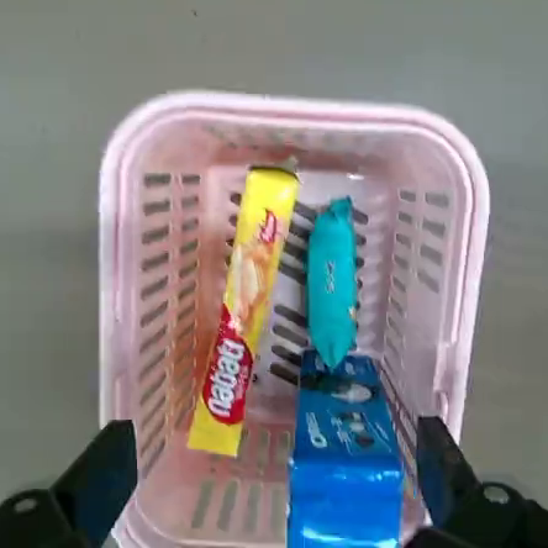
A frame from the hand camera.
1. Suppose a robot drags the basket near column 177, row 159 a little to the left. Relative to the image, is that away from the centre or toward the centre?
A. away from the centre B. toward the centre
A
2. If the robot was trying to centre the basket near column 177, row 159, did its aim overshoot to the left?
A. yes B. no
B
